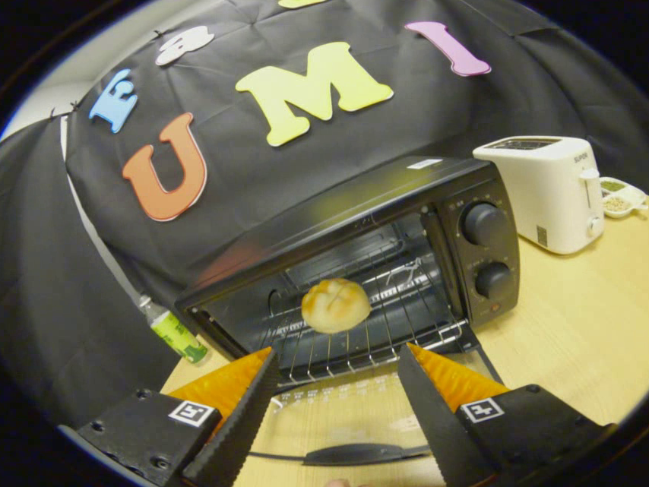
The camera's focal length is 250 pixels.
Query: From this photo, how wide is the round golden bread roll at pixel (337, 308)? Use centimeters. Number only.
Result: 6.3
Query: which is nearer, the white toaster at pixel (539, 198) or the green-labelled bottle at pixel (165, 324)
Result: white toaster
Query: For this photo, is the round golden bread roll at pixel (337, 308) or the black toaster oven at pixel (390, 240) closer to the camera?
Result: round golden bread roll
